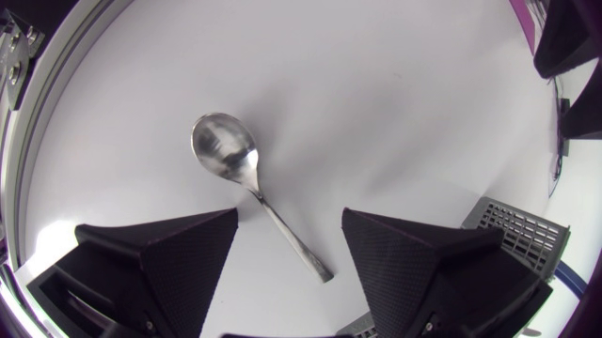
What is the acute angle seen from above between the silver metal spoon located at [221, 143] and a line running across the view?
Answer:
approx. 55°
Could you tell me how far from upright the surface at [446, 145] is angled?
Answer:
approx. 90°
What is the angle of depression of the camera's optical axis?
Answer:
approx. 72°
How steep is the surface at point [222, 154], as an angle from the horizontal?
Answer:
approx. 13°
